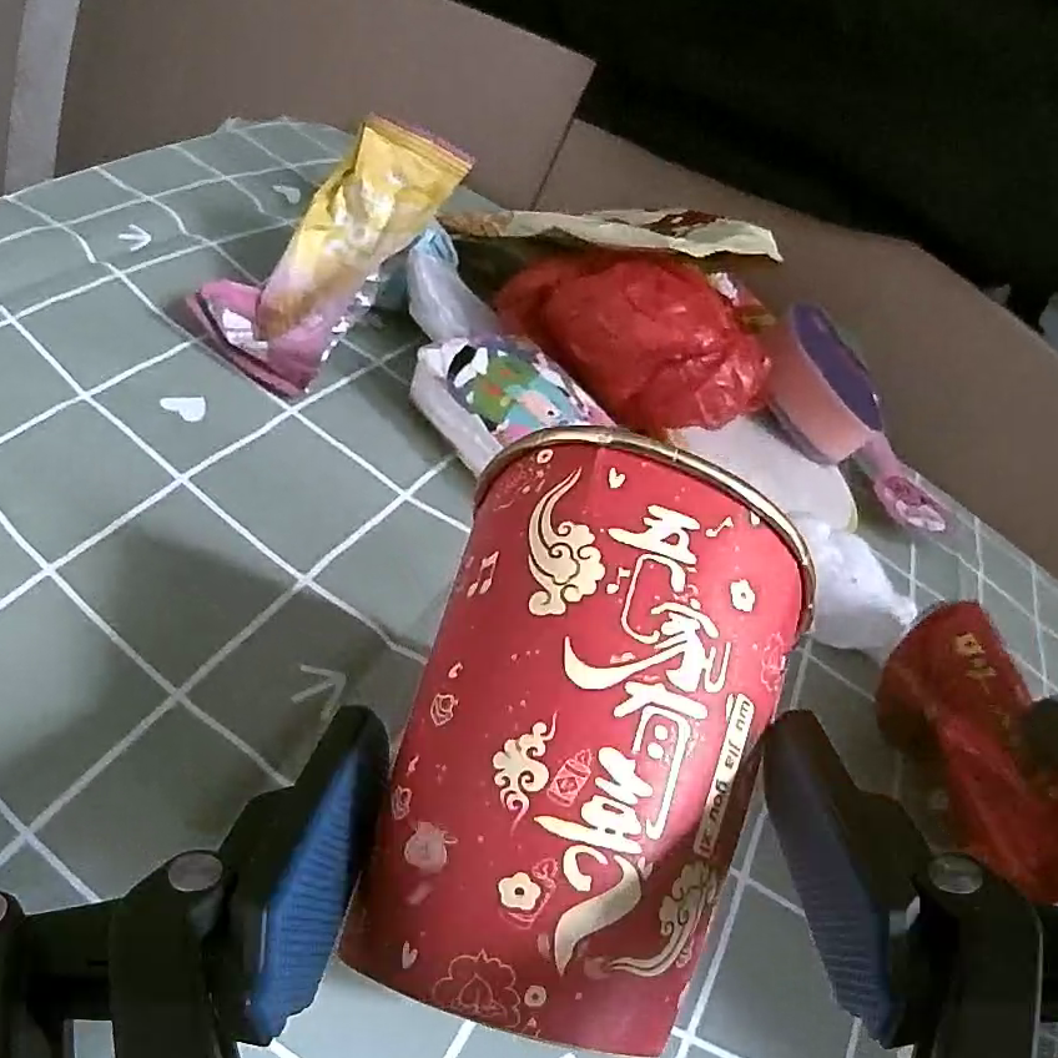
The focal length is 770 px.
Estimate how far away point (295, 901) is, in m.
0.073
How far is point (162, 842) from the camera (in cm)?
12.8
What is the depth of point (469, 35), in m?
0.392
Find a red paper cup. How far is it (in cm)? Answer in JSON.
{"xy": [629, 608], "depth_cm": 9.8}
